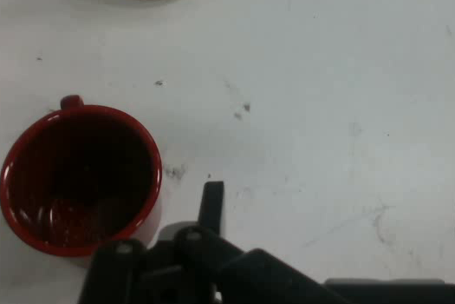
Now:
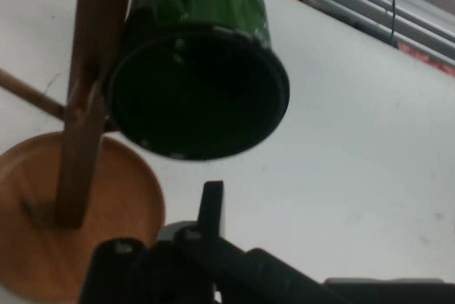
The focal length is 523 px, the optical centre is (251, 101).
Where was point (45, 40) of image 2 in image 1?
out of view
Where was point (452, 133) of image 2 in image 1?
out of view
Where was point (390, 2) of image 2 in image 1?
out of view
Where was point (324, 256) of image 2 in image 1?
out of view
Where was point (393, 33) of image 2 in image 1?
out of view
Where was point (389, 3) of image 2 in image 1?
out of view
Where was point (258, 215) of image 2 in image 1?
out of view
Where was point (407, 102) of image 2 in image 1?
out of view
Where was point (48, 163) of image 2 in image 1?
out of view
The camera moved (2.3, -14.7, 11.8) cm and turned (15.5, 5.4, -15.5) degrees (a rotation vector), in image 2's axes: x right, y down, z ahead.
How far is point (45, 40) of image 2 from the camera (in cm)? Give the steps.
Same point in image 1: out of view, so can't triangulate
Depth: about 56.4 cm
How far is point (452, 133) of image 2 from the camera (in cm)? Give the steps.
Same point in image 1: out of view, so can't triangulate
Depth: about 67.4 cm
